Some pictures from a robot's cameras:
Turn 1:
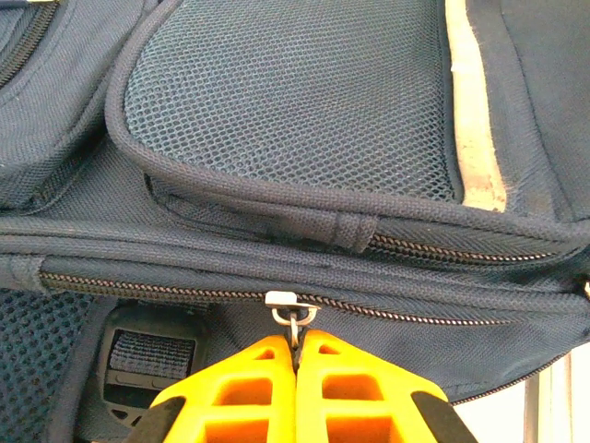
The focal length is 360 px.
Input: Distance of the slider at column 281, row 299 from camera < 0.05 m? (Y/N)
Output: N
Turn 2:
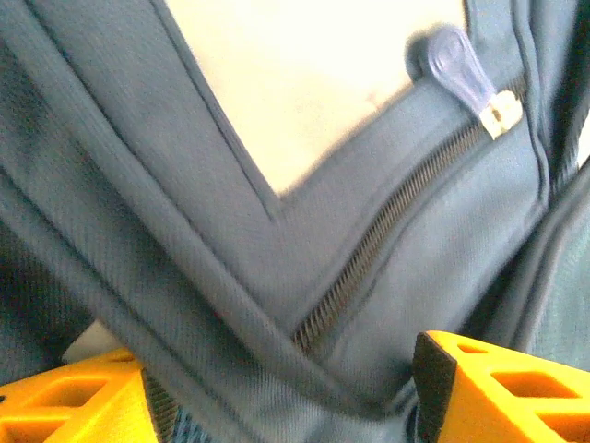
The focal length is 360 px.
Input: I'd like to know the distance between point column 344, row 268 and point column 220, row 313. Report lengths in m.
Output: approx 0.037 m
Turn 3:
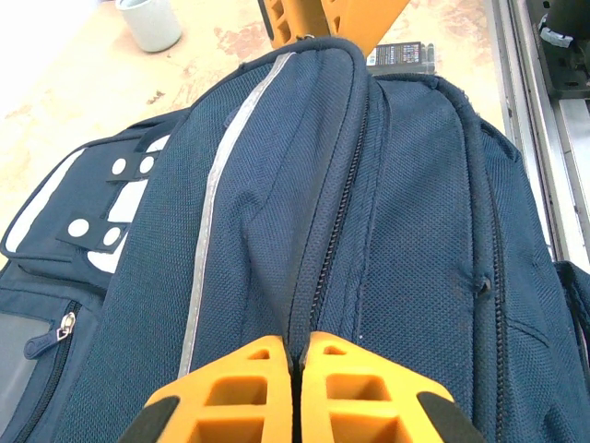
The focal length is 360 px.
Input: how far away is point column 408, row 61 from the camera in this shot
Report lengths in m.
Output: Maybe 0.418 m.
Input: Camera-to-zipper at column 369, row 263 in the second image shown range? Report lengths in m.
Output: That's 0.103 m.
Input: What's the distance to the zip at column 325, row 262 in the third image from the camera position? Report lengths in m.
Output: That's 0.096 m.
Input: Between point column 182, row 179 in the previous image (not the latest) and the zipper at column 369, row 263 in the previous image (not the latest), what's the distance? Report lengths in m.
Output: The distance is about 0.057 m.
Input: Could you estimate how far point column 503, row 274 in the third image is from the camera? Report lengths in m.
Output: 0.110 m.
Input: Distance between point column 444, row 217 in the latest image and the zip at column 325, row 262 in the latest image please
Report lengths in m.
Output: Somewhere around 0.045 m.
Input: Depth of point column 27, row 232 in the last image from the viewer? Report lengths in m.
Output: About 0.280 m.
